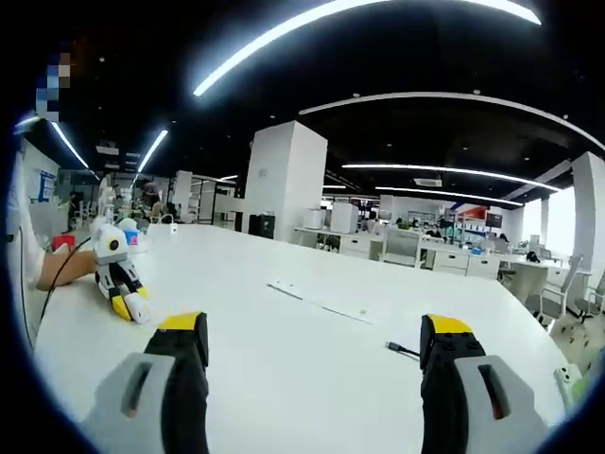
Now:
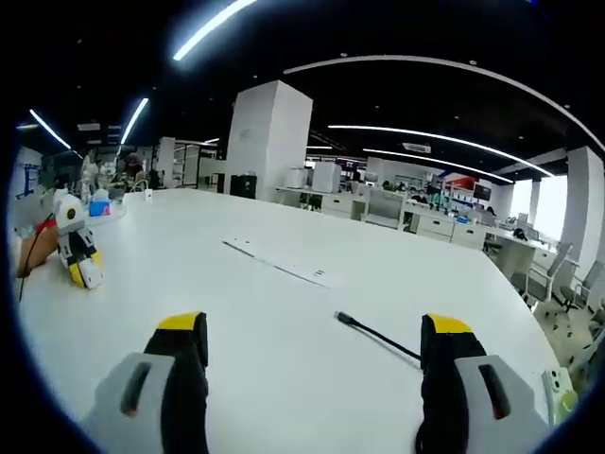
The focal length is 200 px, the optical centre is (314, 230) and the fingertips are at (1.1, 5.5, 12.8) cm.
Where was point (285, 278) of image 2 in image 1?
[332, 317]
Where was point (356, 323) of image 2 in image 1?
[404, 349]
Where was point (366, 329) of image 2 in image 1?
[412, 353]
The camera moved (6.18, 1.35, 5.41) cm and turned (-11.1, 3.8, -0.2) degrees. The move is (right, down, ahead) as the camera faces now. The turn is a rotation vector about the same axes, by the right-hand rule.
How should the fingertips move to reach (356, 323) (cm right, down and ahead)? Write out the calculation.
In image 1: (404, 349)
Lens distortion: too large to triangulate
Depth by eye ≈ 22.2 cm
Right of the camera ≈ 5.2 cm
Down from the camera ≈ 11.5 cm
Offset = (right, down, depth) − fingertips = (5.2, 11.5, 22.2) − (1.1, 5.5, 12.8) = (4.1, 6.0, 9.4) cm
Would the fingertips close on that exact spot? no
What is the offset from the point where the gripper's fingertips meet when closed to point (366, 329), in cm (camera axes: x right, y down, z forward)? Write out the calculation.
In image 1: (412, 353)
Lens distortion: too large to triangulate
Depth by eye ≈ 21.2 cm
Right of the camera ≈ 6.2 cm
Down from the camera ≈ 11.9 cm
Offset = (right, down, depth) − fingertips = (6.2, 11.9, 21.2) − (1.1, 5.5, 12.8) = (5.1, 6.4, 8.4) cm
Would the fingertips close on that exact spot? no
